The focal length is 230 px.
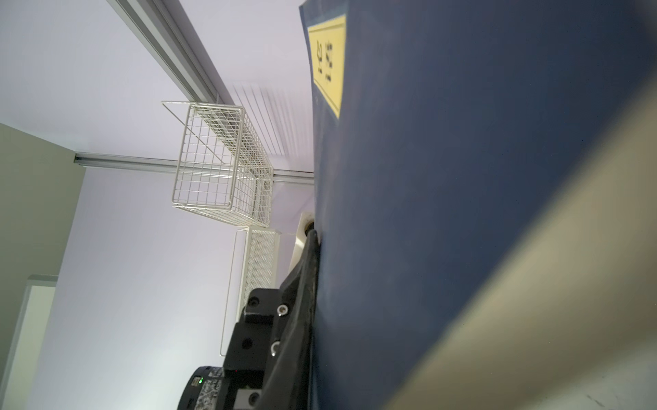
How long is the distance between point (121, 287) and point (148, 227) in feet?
0.554

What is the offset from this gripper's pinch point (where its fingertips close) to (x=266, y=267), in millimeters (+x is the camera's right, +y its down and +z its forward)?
(-157, 123, 532)

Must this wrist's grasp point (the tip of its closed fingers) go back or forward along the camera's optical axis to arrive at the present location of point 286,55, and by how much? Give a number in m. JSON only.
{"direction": "forward", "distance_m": 0.193}

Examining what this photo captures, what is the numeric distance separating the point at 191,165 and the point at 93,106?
0.914 ft

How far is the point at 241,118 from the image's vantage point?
0.340 meters

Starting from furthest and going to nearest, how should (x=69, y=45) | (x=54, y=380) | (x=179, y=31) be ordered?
(x=54, y=380) → (x=69, y=45) → (x=179, y=31)

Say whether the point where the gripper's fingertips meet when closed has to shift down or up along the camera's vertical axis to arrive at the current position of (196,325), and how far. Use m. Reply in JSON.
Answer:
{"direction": "down", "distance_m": 0.280}

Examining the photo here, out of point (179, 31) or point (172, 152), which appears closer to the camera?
point (179, 31)

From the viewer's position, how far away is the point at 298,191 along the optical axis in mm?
736

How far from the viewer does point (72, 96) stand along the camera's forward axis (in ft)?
1.328

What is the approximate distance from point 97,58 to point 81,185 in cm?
60.4

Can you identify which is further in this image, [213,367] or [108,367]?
[108,367]

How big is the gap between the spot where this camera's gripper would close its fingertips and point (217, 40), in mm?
314

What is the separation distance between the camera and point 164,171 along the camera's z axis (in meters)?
0.711

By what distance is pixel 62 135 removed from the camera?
576mm

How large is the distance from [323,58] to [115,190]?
0.878 m

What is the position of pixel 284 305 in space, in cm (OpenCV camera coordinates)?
(-2.5, 6.1, 14.2)

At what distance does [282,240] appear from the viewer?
0.695 m

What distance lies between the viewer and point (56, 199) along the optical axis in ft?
2.128

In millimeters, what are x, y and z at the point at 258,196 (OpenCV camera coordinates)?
(-184, -8, 647)

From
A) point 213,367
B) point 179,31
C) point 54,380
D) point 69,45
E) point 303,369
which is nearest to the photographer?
point 303,369

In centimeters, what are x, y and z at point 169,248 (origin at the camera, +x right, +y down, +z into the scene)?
(-45.6, 13.7, 67.9)

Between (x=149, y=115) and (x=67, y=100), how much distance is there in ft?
0.417

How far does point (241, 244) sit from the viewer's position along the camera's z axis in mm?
676

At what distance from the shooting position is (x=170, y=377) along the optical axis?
62.1 centimetres

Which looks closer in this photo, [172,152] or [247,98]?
[247,98]

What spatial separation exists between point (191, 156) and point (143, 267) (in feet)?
1.091
